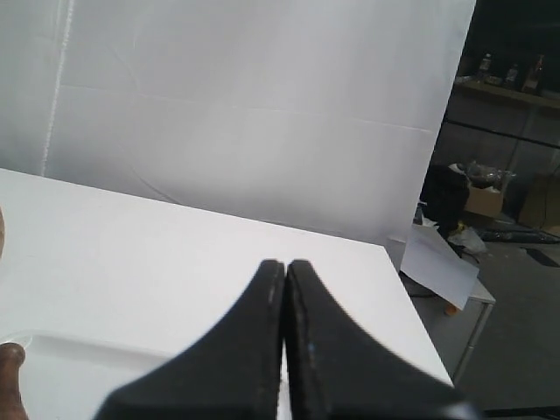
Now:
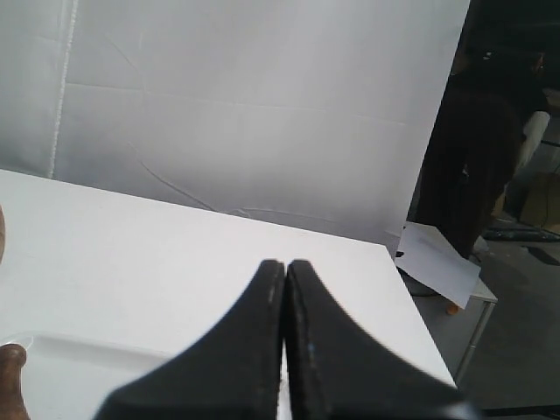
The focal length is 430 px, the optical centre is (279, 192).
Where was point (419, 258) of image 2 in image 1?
[418, 259]
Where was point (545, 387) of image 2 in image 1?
[543, 388]
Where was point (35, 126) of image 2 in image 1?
[34, 126]
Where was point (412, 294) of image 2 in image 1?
[411, 295]
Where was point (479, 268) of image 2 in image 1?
[477, 269]
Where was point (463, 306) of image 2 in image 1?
[461, 307]
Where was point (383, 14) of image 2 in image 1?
[382, 15]
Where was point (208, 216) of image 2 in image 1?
[207, 216]
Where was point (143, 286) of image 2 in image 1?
[142, 286]
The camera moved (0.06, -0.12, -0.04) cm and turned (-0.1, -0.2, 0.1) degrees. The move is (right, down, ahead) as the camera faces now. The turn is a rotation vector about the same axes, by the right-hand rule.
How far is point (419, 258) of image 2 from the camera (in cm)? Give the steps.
Match in image 1: (418, 259)
Lens distortion: small
Corrected for the turn = (418, 259) rotated by (0.1, 0.2, -0.1) degrees = (420, 258)
Shift in x = 420 − 419 = 1 px, too small to triangulate
Estimated depth ≈ 105.1 cm
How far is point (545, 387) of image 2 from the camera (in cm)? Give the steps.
Match in image 1: (543, 388)
Lens distortion: small
Corrected for the turn = (543, 388) rotated by (0.1, 0.2, -0.1) degrees = (545, 387)
Shift in x = 545 − 545 = 0 px, too small to triangulate
Estimated depth ≈ 153.4 cm
